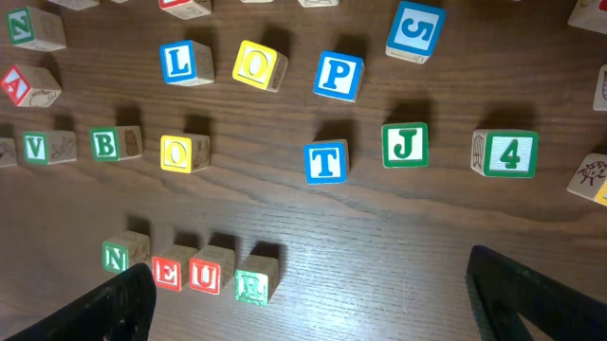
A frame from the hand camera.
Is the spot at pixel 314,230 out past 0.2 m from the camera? yes
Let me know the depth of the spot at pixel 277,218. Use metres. 0.279 m
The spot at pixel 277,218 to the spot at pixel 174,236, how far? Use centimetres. 11.4 cm
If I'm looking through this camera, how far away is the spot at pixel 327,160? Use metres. 0.228 m
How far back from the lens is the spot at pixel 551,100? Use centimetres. 21.2 cm
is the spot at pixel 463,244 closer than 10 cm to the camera no
